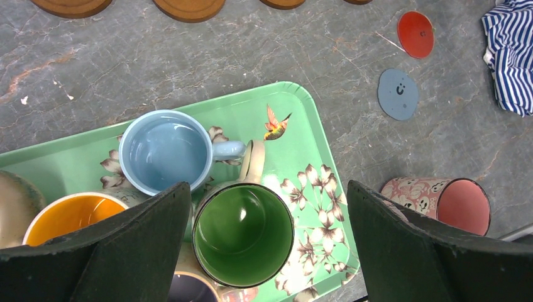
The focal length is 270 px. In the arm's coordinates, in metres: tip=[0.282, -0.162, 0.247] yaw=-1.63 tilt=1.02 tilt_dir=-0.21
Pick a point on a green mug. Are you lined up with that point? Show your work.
Green mug: pixel (243, 223)
Where the gripper would land if lowered vertically: (238, 185)
Gap right in the image: about 0.020 m
Gap up in the image: about -0.051 m
Image right, in the arm's axes = (cos(yaw), sin(yaw)) = (cos(-1.63), sin(-1.63)) = (-0.059, -0.998)
Image up, in the arm's axes = (-sin(yaw), cos(yaw)) = (0.998, -0.059)
Move = gap right * image right + gap up * image up = 0.020 * (-0.059, -0.998) + (-0.051) * (0.998, -0.059) = (-0.052, -0.017) m
Goal = tip + move = (0.282, -0.162) + (-0.052, -0.017) = (0.230, -0.179) m
Length of the move = sqrt((-0.052)^2 + (-0.017)^2) = 0.055 m
Lined up (within 0.02 m)? 0.055 >= 0.02, so no
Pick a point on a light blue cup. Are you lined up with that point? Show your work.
Light blue cup: pixel (169, 153)
Where the gripper would land if lowered vertically: (238, 185)
Gap right in the image: about -0.077 m
Gap up in the image: about 0.041 m
Image right, in the arm's axes = (cos(yaw), sin(yaw)) = (cos(-1.63), sin(-1.63)) = (-0.059, -0.998)
Image up, in the arm's axes = (-sin(yaw), cos(yaw)) = (0.998, -0.059)
Move = gap right * image right + gap up * image up = -0.077 * (-0.059, -0.998) + 0.041 * (0.998, -0.059) = (0.045, 0.074) m
Goal = tip + move = (0.282, -0.162) + (0.045, 0.074) = (0.327, -0.088) m
Length of the move = sqrt(0.045^2 + 0.074^2) = 0.087 m
Lined up (within 0.02 m)? 0.087 >= 0.02, so no
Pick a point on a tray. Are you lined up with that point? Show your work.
Tray: pixel (71, 165)
Where the gripper would land if lowered vertically: (238, 185)
Gap right in the image: about -0.190 m
Gap up in the image: about 0.025 m
Image right, in the arm's axes = (cos(yaw), sin(yaw)) = (cos(-1.63), sin(-1.63)) = (-0.059, -0.998)
Image up, in the arm's axes = (-sin(yaw), cos(yaw)) = (0.998, -0.059)
Move = gap right * image right + gap up * image up = -0.190 * (-0.059, -0.998) + 0.025 * (0.998, -0.059) = (0.036, 0.188) m
Goal = tip + move = (0.282, -0.162) + (0.036, 0.188) = (0.318, 0.026) m
Length of the move = sqrt(0.036^2 + 0.188^2) = 0.191 m
Lined up (within 0.02 m)? 0.191 >= 0.02, so no
